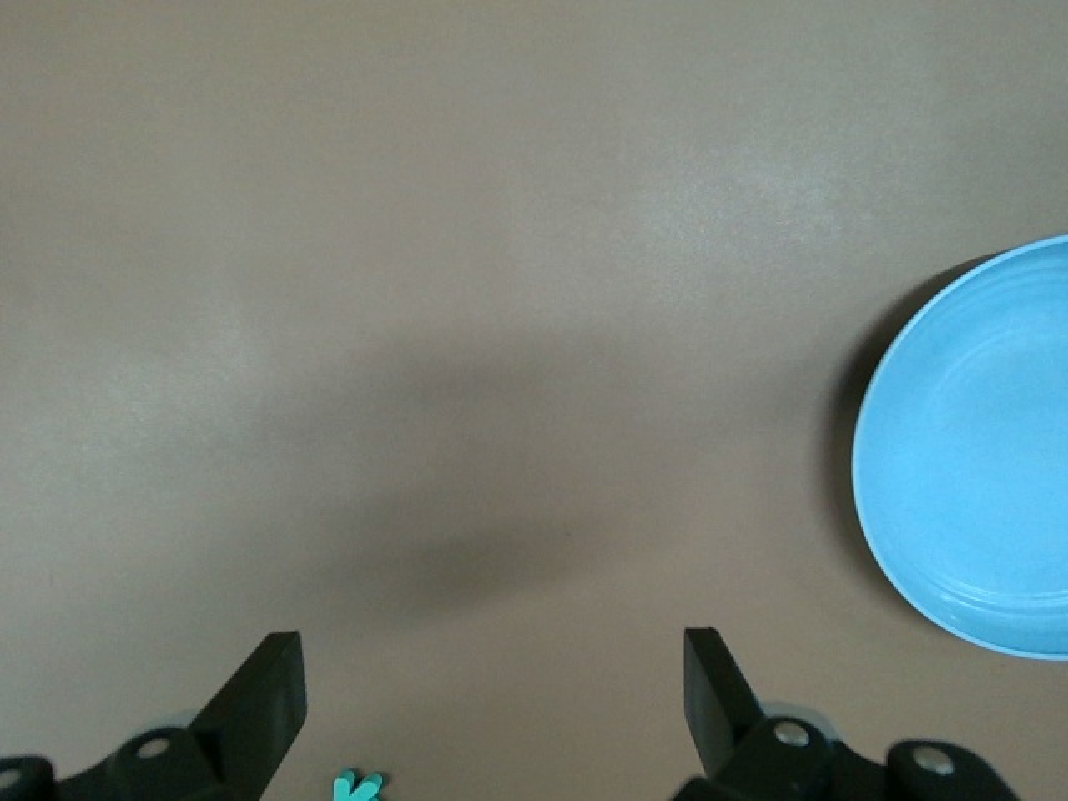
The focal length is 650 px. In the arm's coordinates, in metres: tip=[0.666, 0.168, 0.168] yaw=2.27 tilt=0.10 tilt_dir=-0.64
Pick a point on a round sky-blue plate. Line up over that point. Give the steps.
Round sky-blue plate: at (975, 449)
Spot straight below the gripper: (544, 473)
Gap right in the picture ≈ 0.211 m
Gap up in the picture ≈ 0.013 m
Picture right, in the arm's axes = (cos(yaw), sin(yaw)) = (cos(2.27), sin(2.27)) = (-0.644, 0.765)
Picture up, in the arm's axes = (-sin(yaw), cos(yaw)) = (-0.765, -0.644)
Move = gap right × picture right + gap up × picture up = 0.211 × (-0.644, 0.765) + 0.013 × (-0.765, -0.644) = (-0.146, 0.153) m
New position = tip + move = (0.666, 0.168) + (-0.146, 0.153) = (0.520, 0.321) m
Length of the move = √((-0.146)² + 0.153²) = 0.211 m
Already lined up (within 0.02 m)? 0.211 ≥ 0.02, so no
